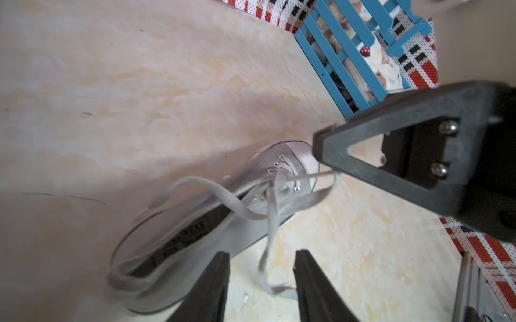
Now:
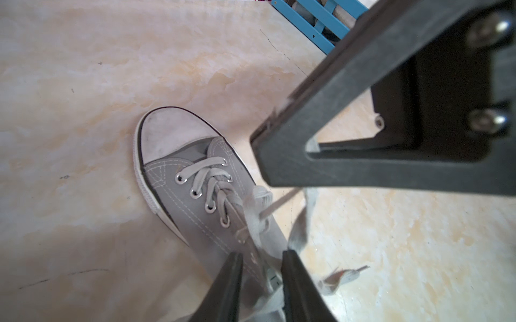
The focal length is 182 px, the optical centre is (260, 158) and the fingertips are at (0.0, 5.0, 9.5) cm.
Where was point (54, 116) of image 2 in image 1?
[90, 60]
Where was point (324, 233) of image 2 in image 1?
[295, 235]
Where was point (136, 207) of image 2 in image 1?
[144, 160]
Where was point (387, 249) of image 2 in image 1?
[342, 266]
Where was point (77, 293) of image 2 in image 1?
[74, 215]
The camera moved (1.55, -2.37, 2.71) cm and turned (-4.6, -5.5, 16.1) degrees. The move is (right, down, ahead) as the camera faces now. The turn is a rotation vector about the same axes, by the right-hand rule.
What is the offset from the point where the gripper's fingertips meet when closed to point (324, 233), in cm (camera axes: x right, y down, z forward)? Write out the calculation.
Same point in image 1: (295, 235)
Lens distortion: small
Without the rotation = (295, 235) rotated by (4.6, 5.5, -16.1) degrees = (330, 205)
Shift in y = 205 - 233 = -28 px
Pixels from centre = 205 - 158 = 47 px
Depth = (focal length · move down - pixels from centre · move ahead) / shift = (182 · (-2.37) - 47 · 2.71) / (-28) = (-431.34 - 127.37) / (-28) = -558.71 / (-28) = 20.0 cm
Right of the camera ≈ 7.0 cm
Down from the camera ≈ 7.7 cm
Offset = (right, down, depth) - fingertips = (7.0, 7.7, 20.0) - (0.0, 5.0, 9.5) = (7.0, 2.7, 10.5) cm
Would closing now pinch that exact spot? no
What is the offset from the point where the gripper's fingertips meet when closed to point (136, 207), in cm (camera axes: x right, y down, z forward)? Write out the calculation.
Same point in image 1: (144, 160)
Lens distortion: small
Without the rotation = (144, 160) rotated by (4.6, 5.5, -16.1) degrees = (170, 174)
Shift in x = 170 - 136 = 34 px
Pixels from centre = 170 - 260 = -90 px
Depth = (focal length · move right - pixels from centre · move ahead) / shift = (182 · 1.55 - (-90) · 2.71) / 34 = (282.1 - (-243.9)) / 34 = 526 / 34 = 15.5 cm
Right of the camera ≈ -10.6 cm
Down from the camera ≈ 3.9 cm
Offset = (right, down, depth) - fingertips = (-10.6, 3.9, 15.5) - (0.0, 5.0, 9.5) = (-10.6, -1.1, 6.0) cm
Would closing now pinch that exact spot? no
